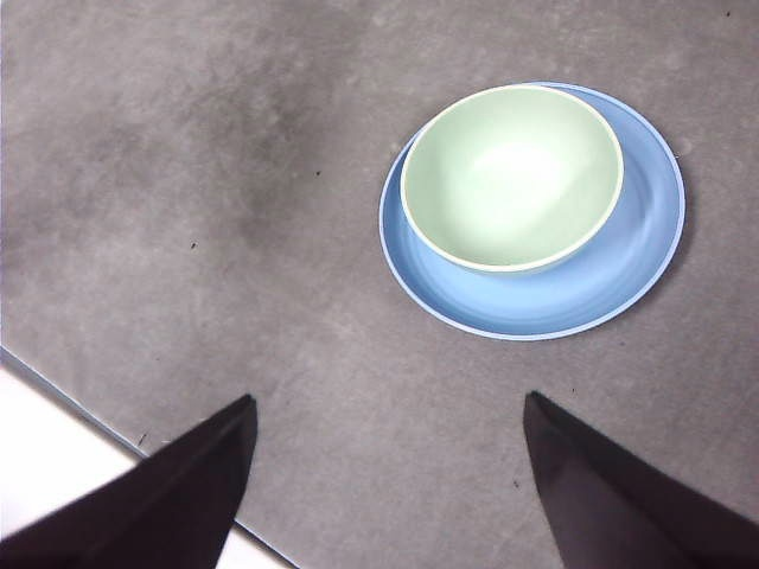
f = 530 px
> Which direction, right or left, would you tug the blue plate at 575,295 to get it nearer the middle of the image?
left
> Which side of the frame, right or left, is free of the green bowl at 512,174?
left
